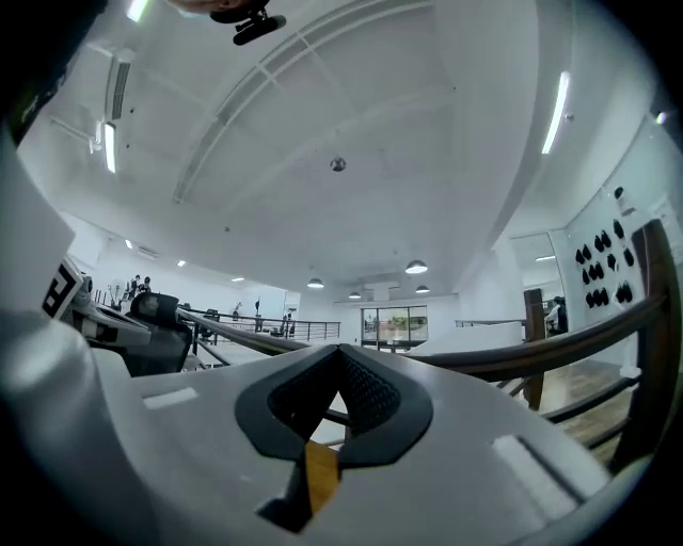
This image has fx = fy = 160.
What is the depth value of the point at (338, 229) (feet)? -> 12.8 feet
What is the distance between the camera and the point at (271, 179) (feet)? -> 8.7 feet
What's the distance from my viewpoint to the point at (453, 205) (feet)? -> 9.6 feet
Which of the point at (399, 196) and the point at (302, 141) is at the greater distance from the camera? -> the point at (399, 196)
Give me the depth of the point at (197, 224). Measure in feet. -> 10.0 feet
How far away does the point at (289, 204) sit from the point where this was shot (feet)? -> 10.5 feet
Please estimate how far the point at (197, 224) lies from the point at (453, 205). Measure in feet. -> 19.2 feet
